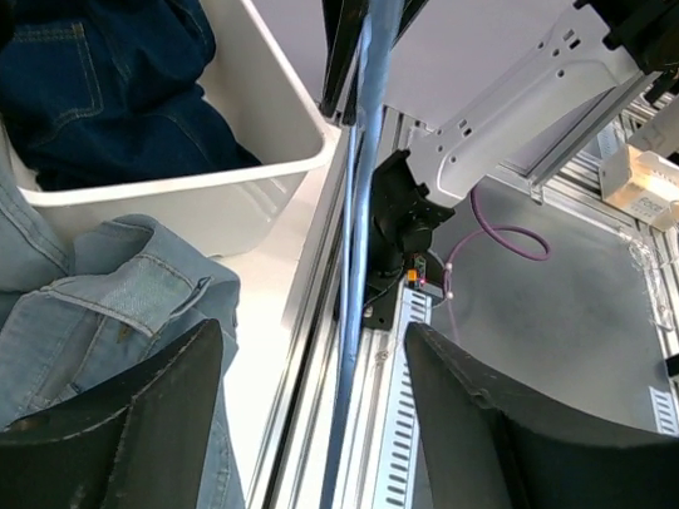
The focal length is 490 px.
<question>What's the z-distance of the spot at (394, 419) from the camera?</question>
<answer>I'd estimate 502 millimetres.</answer>
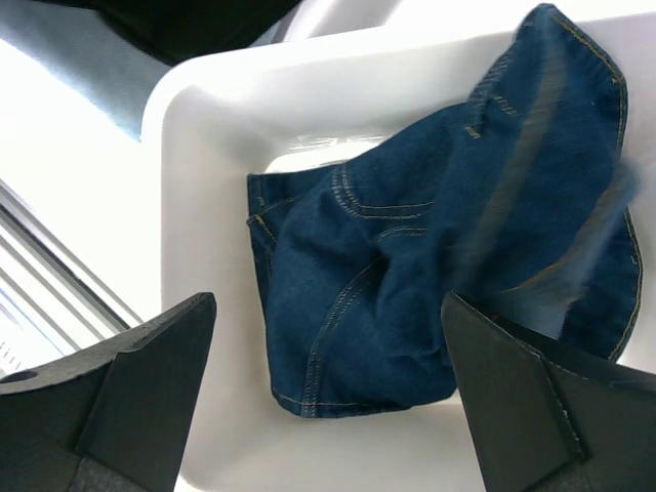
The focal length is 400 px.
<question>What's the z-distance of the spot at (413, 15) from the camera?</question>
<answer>I'd estimate 388 millimetres.</answer>
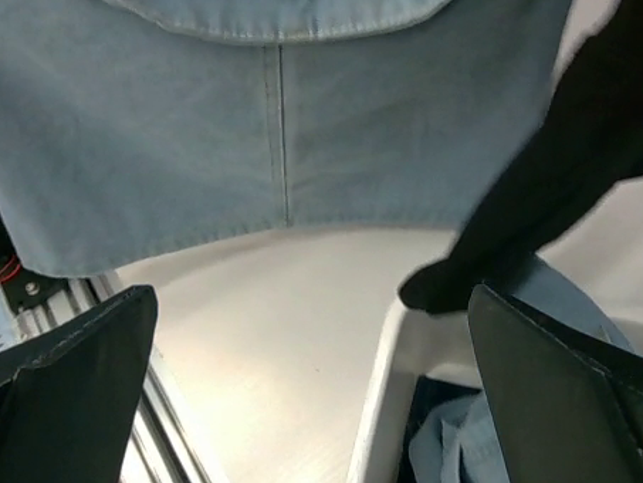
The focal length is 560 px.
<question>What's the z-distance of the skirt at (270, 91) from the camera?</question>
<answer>I'd estimate 380 millimetres.</answer>
